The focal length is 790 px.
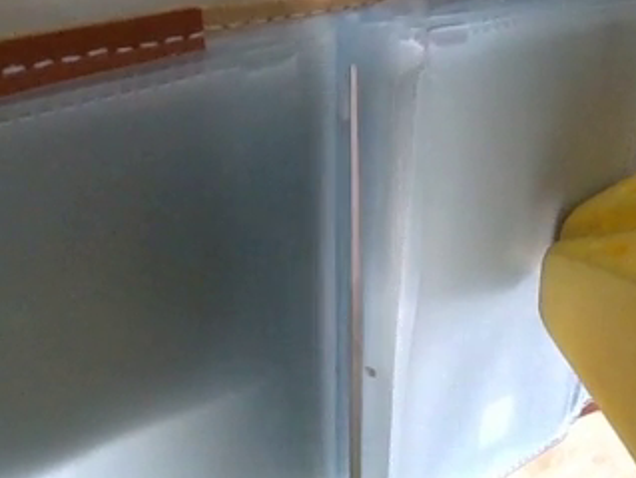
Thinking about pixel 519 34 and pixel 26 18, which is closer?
pixel 26 18

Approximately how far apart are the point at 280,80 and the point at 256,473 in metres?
0.065

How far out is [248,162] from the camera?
106 millimetres

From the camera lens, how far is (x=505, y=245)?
0.128 meters

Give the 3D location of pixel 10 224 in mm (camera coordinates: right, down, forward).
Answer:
(-36, -2, 94)

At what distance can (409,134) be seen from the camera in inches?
4.17

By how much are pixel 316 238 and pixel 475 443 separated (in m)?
0.059

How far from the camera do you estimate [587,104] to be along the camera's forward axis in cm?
12.6

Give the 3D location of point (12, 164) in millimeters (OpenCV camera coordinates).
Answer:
(-35, -9, 92)

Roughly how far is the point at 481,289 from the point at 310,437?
3.8 centimetres

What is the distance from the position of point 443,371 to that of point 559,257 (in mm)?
27

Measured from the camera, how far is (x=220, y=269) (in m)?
0.111

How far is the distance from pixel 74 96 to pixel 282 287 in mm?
41

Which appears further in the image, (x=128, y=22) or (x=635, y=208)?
(x=635, y=208)

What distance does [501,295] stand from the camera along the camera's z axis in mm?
133

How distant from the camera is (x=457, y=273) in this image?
0.123 m

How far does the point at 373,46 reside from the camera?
0.101 metres

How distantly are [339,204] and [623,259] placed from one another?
0.042m

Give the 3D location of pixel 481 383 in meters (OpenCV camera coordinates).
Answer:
(0.030, 0.026, 0.140)

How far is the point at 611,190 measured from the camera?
5.36 inches

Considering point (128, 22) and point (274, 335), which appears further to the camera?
point (274, 335)
